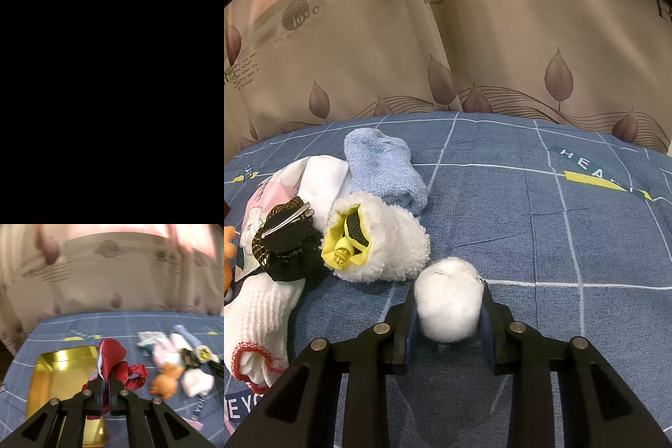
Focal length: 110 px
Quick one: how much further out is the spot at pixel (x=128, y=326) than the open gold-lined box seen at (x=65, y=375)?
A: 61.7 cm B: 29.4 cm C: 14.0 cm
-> C
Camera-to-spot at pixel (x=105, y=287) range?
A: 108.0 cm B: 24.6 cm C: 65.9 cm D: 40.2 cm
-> D
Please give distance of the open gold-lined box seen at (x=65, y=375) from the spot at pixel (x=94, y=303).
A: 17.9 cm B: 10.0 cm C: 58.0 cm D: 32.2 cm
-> D
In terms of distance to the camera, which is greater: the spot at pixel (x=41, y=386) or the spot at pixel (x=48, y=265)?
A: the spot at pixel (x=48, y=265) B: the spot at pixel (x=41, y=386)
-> A
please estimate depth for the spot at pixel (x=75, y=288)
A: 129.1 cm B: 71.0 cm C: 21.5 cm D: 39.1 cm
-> D
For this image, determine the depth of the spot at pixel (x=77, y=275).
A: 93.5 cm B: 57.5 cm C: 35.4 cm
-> C
